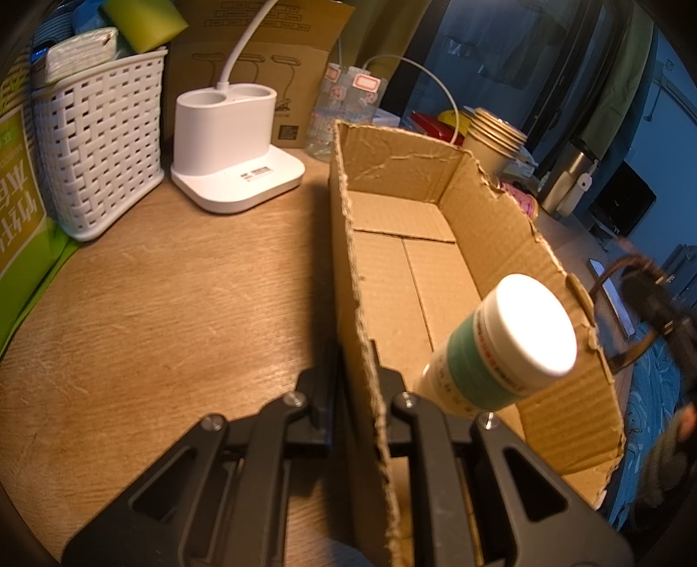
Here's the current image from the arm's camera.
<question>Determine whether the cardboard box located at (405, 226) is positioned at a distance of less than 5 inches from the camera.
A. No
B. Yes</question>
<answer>A. No</answer>
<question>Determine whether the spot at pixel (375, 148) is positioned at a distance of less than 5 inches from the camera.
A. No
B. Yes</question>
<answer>A. No</answer>
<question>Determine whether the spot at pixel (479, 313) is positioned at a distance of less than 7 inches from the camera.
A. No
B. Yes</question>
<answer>B. Yes</answer>
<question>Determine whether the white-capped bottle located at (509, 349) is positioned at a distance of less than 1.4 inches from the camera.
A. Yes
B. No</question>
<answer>B. No</answer>
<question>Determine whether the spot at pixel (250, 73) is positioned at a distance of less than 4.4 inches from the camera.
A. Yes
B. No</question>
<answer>B. No</answer>
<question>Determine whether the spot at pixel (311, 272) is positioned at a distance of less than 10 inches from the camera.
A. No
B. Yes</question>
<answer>B. Yes</answer>
